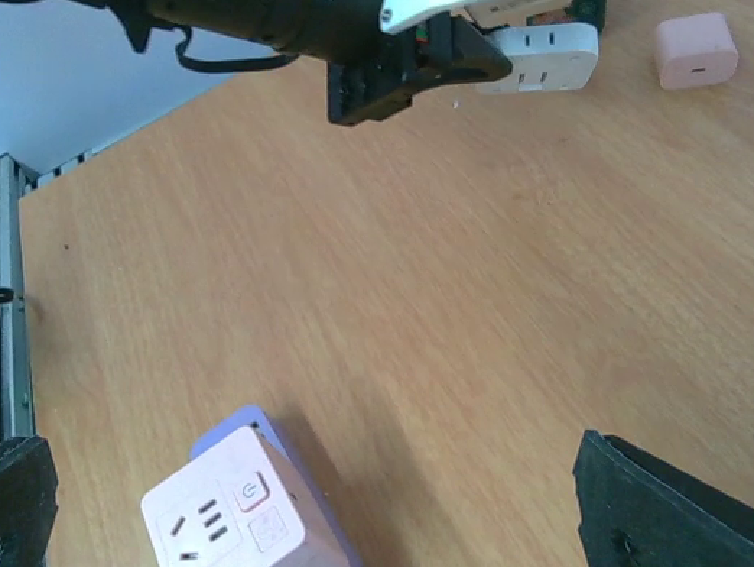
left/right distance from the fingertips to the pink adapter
Right: 9.8 inches

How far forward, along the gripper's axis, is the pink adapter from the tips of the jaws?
About 12.7 inches

